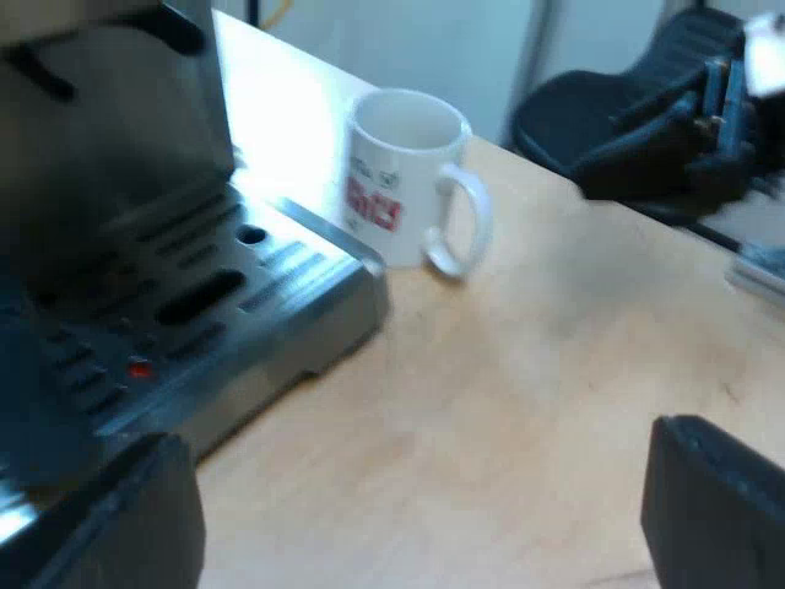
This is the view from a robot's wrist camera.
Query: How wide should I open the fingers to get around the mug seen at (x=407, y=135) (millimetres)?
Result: 91 millimetres.
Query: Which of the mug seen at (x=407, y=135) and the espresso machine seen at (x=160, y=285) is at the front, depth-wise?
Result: The espresso machine.
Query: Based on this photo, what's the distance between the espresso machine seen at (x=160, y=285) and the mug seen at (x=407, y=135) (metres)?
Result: 0.222 metres.
